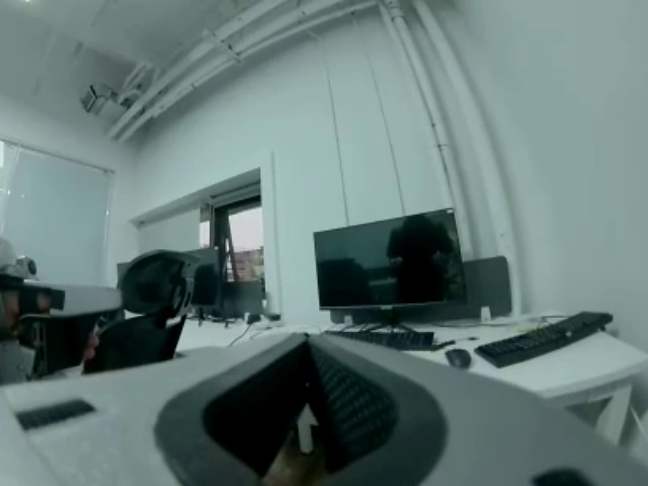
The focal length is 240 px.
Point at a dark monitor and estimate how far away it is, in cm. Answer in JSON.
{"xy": [399, 261], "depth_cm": 92.2}
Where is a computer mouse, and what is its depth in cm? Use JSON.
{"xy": [459, 358], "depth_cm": 50.1}
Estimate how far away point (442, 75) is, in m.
1.152
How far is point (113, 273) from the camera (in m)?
2.217
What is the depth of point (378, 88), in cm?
132.8
